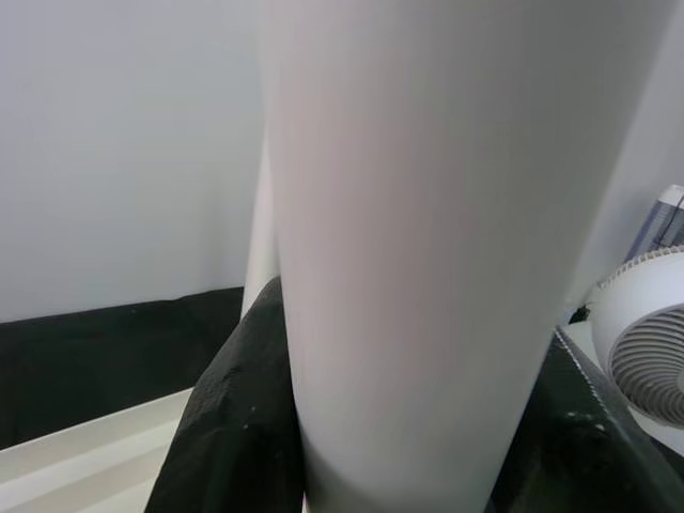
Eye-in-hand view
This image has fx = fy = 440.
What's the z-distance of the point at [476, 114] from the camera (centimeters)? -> It's about 4.9 cm away.
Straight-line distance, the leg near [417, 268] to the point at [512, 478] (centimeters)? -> Approximately 3.3 cm.
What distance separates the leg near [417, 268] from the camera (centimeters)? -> 5.7 cm from the camera.
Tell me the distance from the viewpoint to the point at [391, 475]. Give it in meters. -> About 0.057 m from the camera.
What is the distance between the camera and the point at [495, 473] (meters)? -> 0.062 m or so.
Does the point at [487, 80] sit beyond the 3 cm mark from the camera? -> yes
